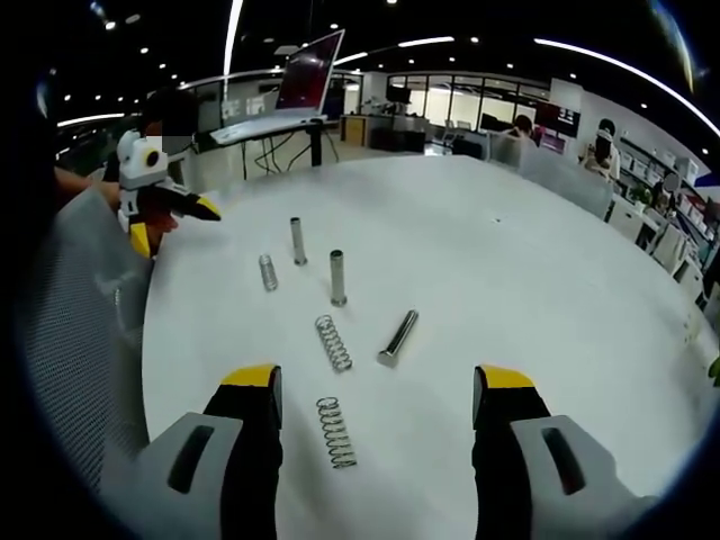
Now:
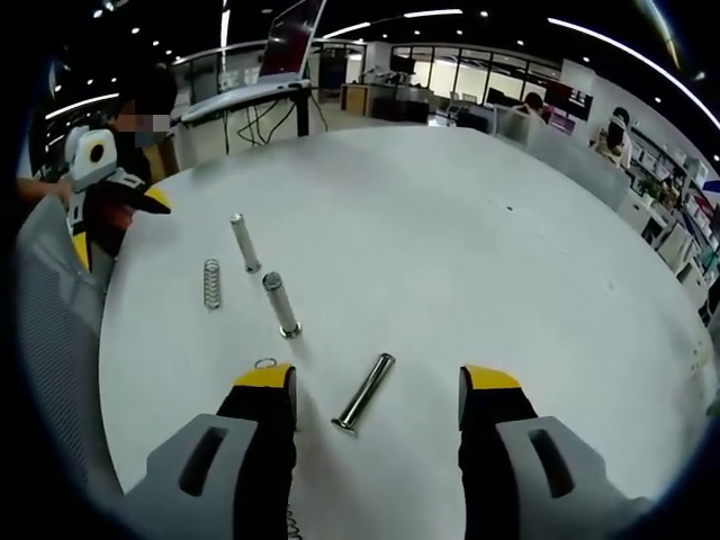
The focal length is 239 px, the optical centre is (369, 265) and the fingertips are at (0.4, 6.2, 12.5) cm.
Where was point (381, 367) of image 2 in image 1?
[411, 318]
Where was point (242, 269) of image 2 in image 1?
[291, 262]
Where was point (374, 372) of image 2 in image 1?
[406, 321]
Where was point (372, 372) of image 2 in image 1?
[404, 322]
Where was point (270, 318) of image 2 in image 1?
[320, 295]
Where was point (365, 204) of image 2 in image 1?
[382, 219]
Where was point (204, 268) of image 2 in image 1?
[258, 261]
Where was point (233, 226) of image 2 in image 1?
[291, 224]
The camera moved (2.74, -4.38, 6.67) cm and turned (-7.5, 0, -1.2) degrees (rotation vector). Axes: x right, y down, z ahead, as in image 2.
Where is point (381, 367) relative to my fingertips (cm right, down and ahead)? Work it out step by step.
Same point in image 1: (411, 318)
Lens distortion: small
Corrected for the turn = (411, 318) rotated by (7.5, 0, 1.2) degrees = (409, 287)
Parallax in y = 287 - 367 = -80 px
Pixels from centre = 287 - 265 = 22 px
Depth = (focal length × move down - pixels from centre × move ahead) / parallax = (239 × (-4.38) - 22 × 6.67) / (-80) = (-1046.82 - 146.74) / (-80) = -1193.56 / (-80) = 14.9 cm
Right of the camera ≈ 0.8 cm
Down from the camera ≈ 6.9 cm
From the fingertips = (right, down, depth) - fingertips = (0.8, 6.9, 14.9) - (0.4, 6.2, 12.5) = (0.4, 0.7, 2.4) cm
If I closed now, would that point be between the fingertips? no
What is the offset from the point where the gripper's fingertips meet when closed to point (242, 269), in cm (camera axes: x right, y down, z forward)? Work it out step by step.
Same point in image 1: (291, 262)
Lens distortion: too large to triangulate
Estimated depth ≈ 20.5 cm
Right of the camera ≈ -12.1 cm
Down from the camera ≈ 0.4 cm
From the fingertips = (right, down, depth) - fingertips = (-12.1, 0.4, 20.5) - (0.4, 6.2, 12.5) = (-12.5, -5.8, 8.0) cm
If I closed now, would that point be between the fingertips? no
